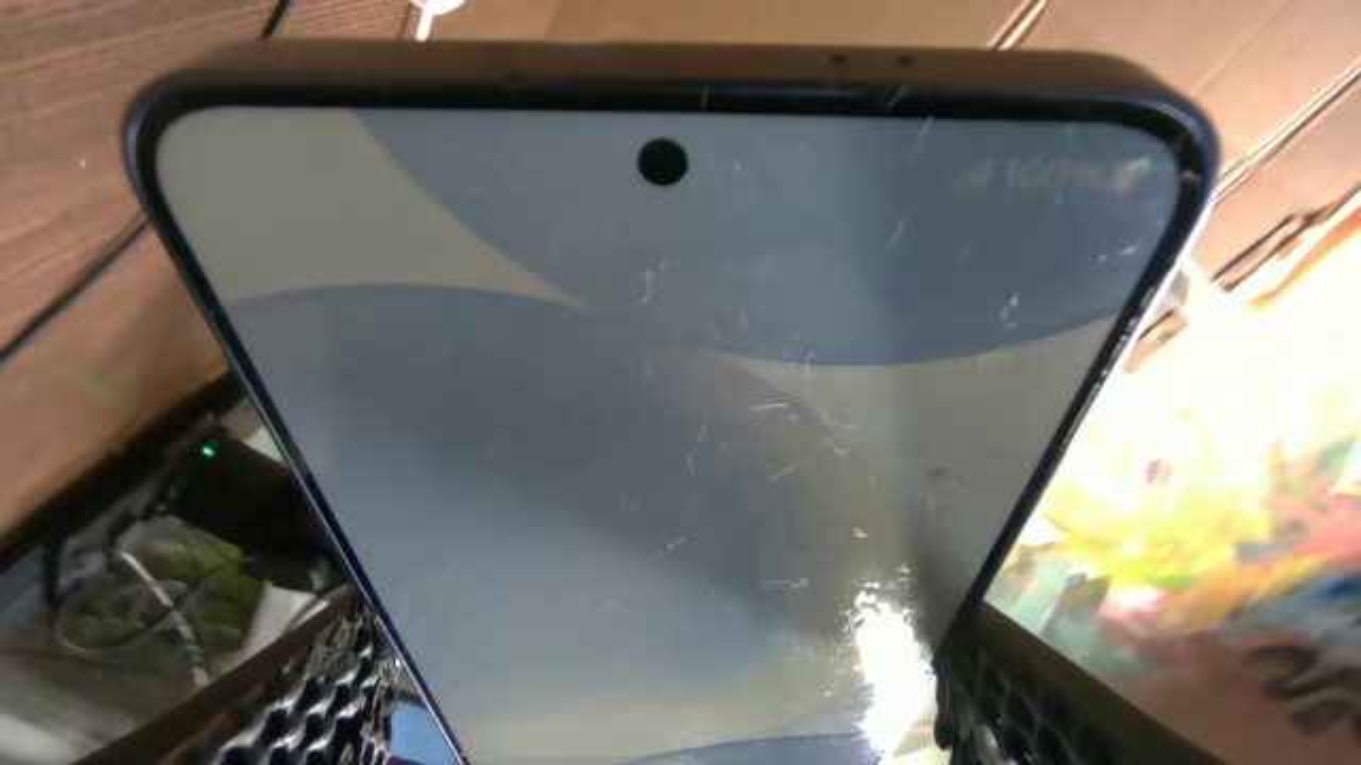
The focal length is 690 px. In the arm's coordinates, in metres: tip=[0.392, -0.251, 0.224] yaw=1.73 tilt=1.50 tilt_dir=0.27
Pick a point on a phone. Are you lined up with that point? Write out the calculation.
Phone: pixel (673, 309)
Spot straight below the gripper: (675, 627)
Gap right in the picture: about 0.042 m
Gap up in the picture: about 0.023 m
Picture right, in the arm's axes = (cos(yaw), sin(yaw)) = (cos(1.73), sin(1.73)) = (-0.159, 0.987)
Picture up, in the arm's axes = (-sin(yaw), cos(yaw)) = (-0.987, -0.159)
Move = gap right * picture right + gap up * picture up = 0.042 * (-0.159, 0.987) + 0.023 * (-0.987, -0.159) = (-0.029, 0.038) m
New position = tip + move = (0.392, -0.251) + (-0.029, 0.038) = (0.363, -0.213) m
Distance to move = sqrt((-0.029)^2 + 0.038^2) = 0.048 m
Lined up (within 0.02 m)? 0.048 >= 0.02, so no
